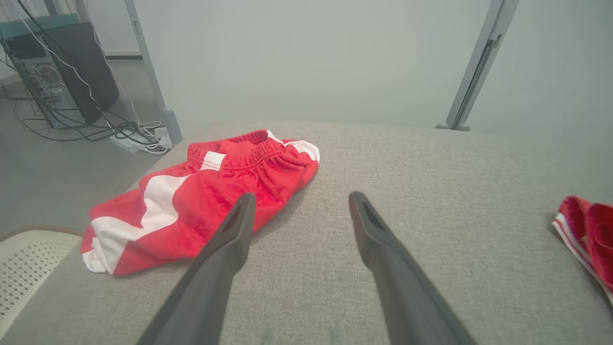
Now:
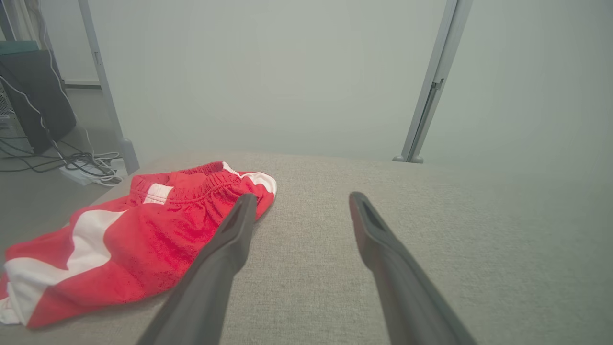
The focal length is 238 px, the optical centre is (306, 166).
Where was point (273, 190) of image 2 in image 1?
[317, 159]
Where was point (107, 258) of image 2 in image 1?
[175, 218]
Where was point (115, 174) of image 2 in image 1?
[159, 142]
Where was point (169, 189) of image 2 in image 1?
[223, 156]
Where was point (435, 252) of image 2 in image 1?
[485, 224]
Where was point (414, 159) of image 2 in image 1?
[459, 126]
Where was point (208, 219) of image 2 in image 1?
[260, 185]
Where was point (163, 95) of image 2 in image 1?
[200, 63]
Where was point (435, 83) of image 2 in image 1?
[490, 40]
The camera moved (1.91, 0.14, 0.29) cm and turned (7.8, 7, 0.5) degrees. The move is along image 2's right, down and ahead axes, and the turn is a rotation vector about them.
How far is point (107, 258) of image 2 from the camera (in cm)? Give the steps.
In image 1: (175, 218)
Lens distortion: too large to triangulate
Depth by eye ≈ 19.0 cm
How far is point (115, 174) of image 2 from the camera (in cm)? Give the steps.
In image 1: (159, 142)
Lens distortion: small
With the camera's turn undone = (159, 142) rotated by (-7.8, -7, -0.5) degrees = (116, 175)
Disparity in x = 116 - 115 = 1 px, too small to triangulate
Depth by eye ≈ 103.9 cm
